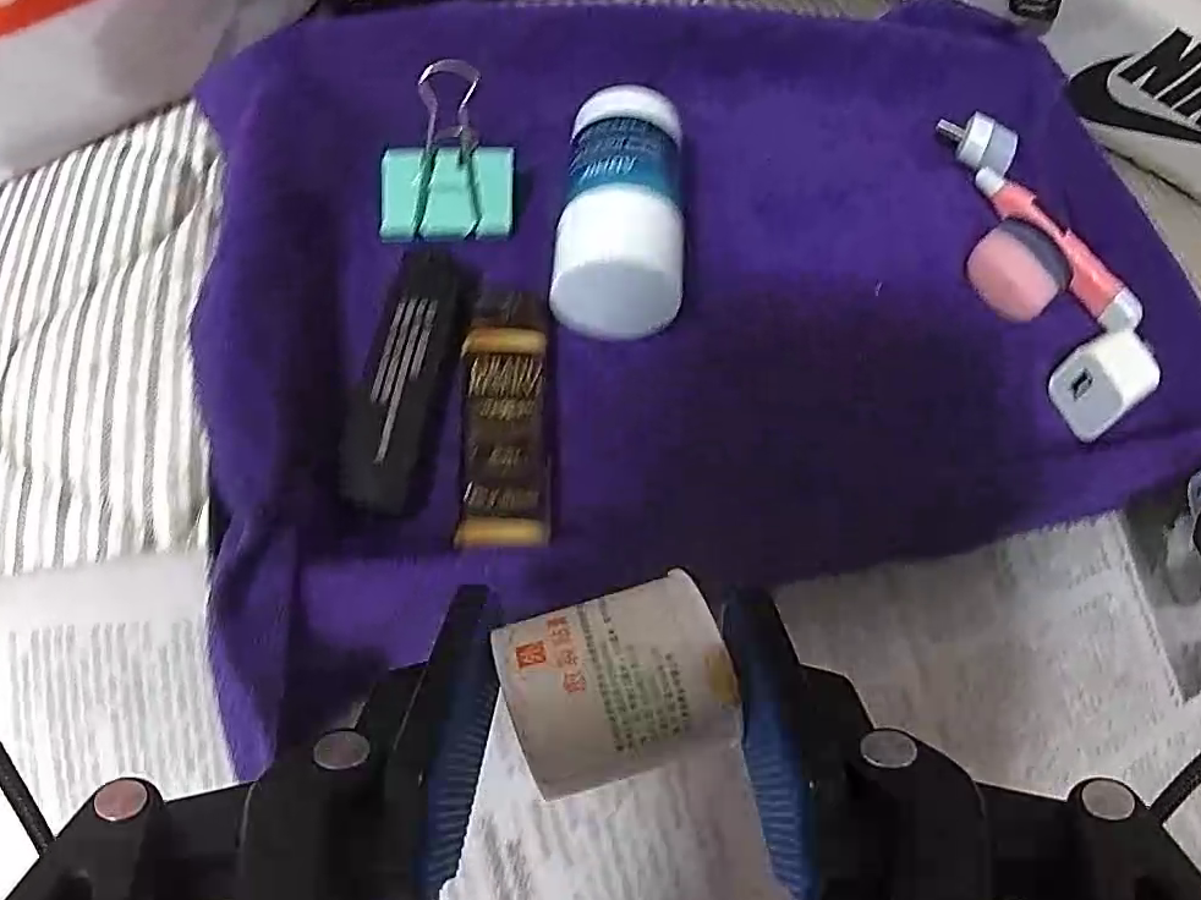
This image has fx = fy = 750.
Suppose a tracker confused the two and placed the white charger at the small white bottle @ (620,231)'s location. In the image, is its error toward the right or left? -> left
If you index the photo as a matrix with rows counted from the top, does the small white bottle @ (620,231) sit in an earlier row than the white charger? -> yes
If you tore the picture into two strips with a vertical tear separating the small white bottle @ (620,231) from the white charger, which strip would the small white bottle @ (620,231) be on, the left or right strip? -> left
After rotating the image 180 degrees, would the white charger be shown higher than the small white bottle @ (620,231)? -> yes
